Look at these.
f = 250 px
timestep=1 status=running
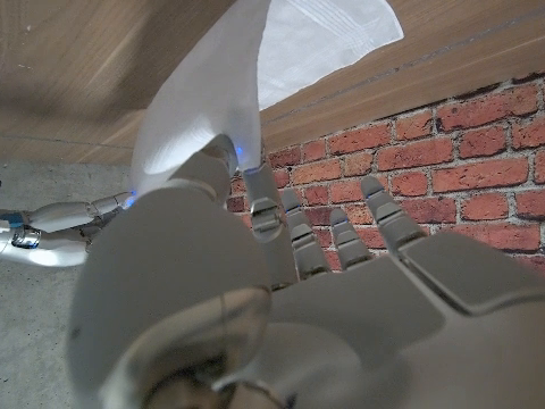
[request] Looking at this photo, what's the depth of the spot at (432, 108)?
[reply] Approx. 63.3 centimetres
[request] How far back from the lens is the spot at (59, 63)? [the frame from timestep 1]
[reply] Approx. 32.4 centimetres
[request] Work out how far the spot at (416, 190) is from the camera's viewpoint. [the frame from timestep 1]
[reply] Approx. 66.3 centimetres
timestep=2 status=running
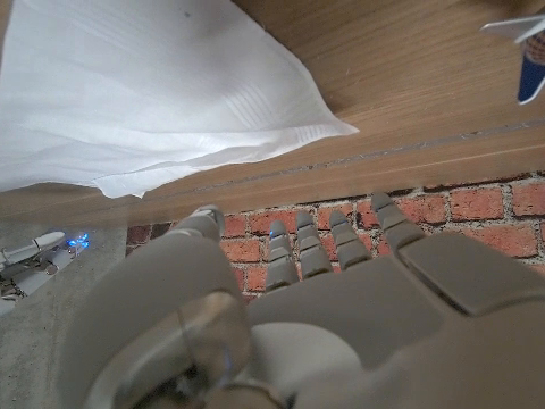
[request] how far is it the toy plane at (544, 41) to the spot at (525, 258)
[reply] Approx. 50.6 centimetres
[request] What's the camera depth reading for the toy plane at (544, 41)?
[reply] Approx. 12.1 centimetres
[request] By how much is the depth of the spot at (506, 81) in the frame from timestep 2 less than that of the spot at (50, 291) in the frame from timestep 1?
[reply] 50.5 centimetres
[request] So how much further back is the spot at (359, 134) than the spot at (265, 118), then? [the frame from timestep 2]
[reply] Approx. 4.6 centimetres
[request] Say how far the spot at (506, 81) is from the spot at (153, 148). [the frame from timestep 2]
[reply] Approx. 32.5 centimetres
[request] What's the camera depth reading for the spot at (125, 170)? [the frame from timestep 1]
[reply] Approx. 89.9 centimetres
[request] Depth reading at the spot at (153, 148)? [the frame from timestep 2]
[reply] Approx. 27.9 centimetres
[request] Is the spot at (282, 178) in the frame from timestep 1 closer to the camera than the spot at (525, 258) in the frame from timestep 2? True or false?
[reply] False
